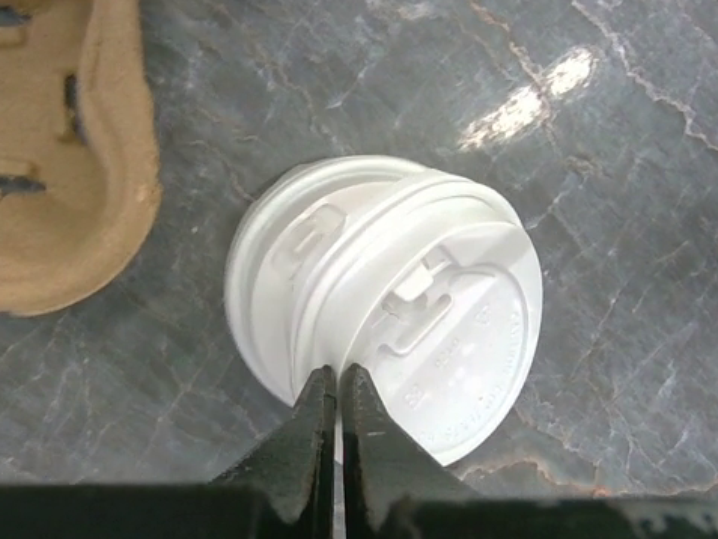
| the point at <276, 485> depth from viewpoint | 0.08 m |
| measured distance the point at <276, 485> to the point at <219, 225> | 0.13 m |
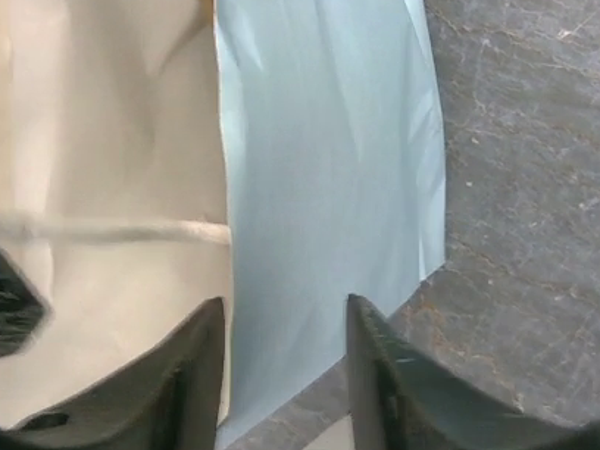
| the point at <162, 234> depth from viewpoint | 0.32 m |
| measured distance the point at <472, 194> to the point at <516, 41> | 0.09 m |
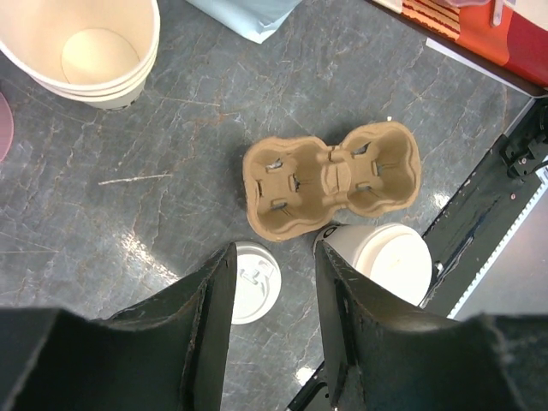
| the point at <293, 31> depth from viewpoint | 0.38 m |
| measured distance the point at <498, 79> to the point at <112, 113> | 0.52 m |
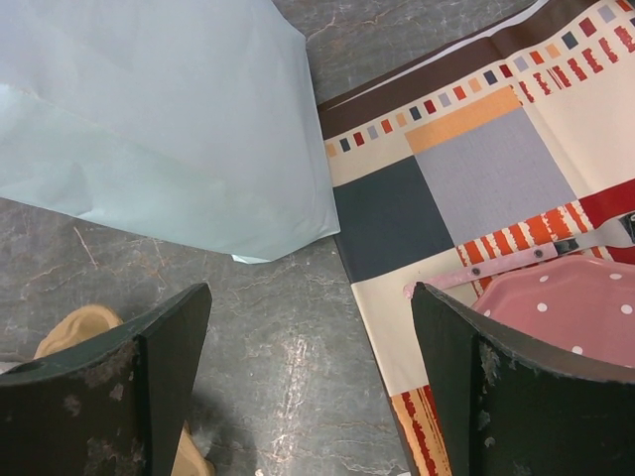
| the point at <298, 249> depth from viewpoint | 0.36 m |
| measured distance the point at <298, 249> to the point at <46, 25> | 0.26 m |
